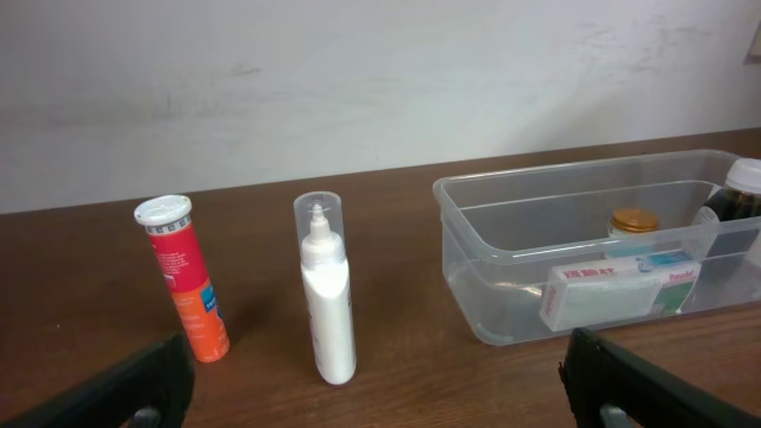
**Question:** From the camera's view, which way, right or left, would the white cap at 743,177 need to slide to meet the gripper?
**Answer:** left

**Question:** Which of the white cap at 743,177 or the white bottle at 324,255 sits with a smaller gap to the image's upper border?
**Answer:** the white cap

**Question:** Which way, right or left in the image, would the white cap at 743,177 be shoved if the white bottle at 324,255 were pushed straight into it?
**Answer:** right

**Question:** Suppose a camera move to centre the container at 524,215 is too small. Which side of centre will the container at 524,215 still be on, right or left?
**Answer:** right

